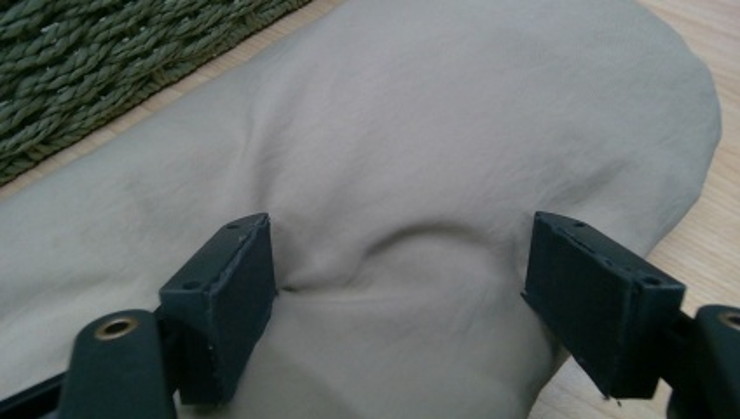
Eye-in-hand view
<question>Taking depth into account, what's the distance between the spot at (686,70) and the cloth at pixel (437,131)?</question>
<answer>10.9 cm</answer>
<question>i need the depth for the cloth at pixel (437,131)</question>
<answer>11.3 cm</answer>
<question>which one closer to camera, the spot at (100,61) or the spot at (278,241)?</question>
<answer>the spot at (278,241)</answer>
